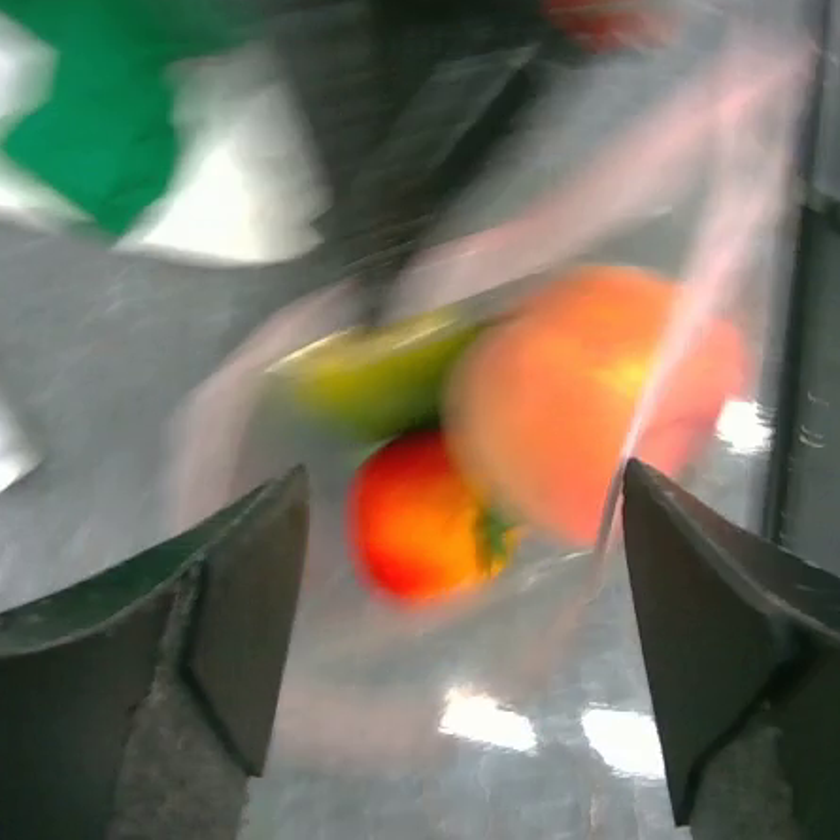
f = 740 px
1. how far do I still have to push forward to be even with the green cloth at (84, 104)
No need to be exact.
321 mm.
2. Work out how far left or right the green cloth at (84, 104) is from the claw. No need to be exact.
Left 224 mm.
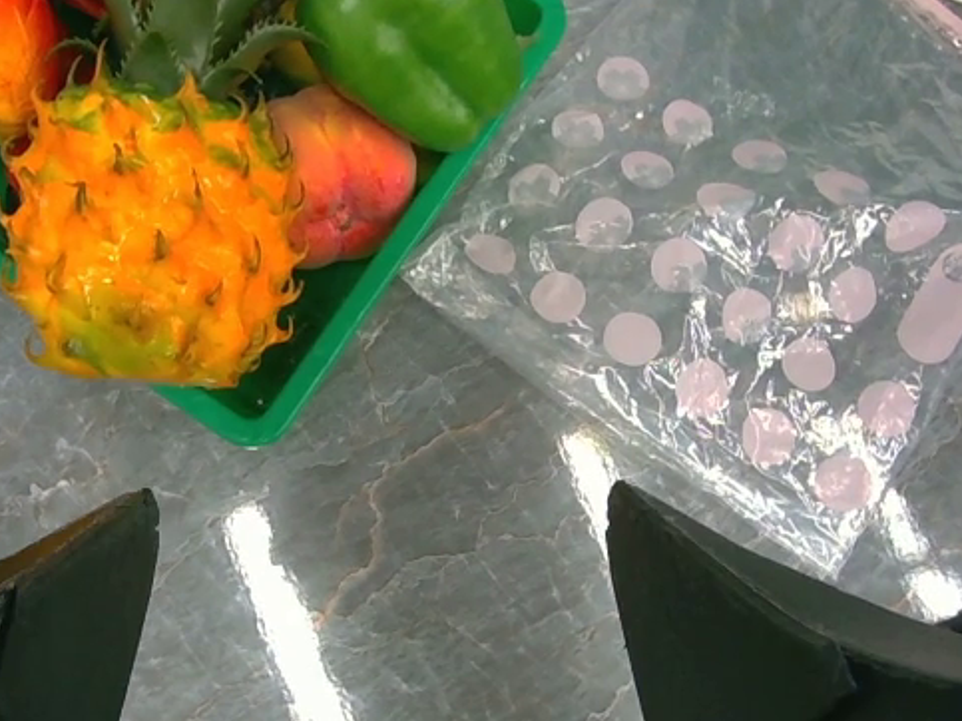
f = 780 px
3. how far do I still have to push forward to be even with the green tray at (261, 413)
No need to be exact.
131 mm.
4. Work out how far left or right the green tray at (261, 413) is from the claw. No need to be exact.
Left 52 mm.
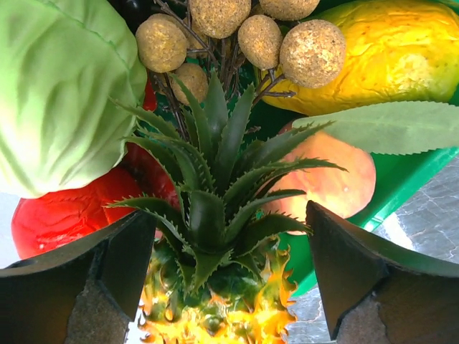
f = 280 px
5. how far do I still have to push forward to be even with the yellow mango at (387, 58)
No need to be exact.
36 mm.
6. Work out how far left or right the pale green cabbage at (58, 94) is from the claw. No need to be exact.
Left 57 mm.
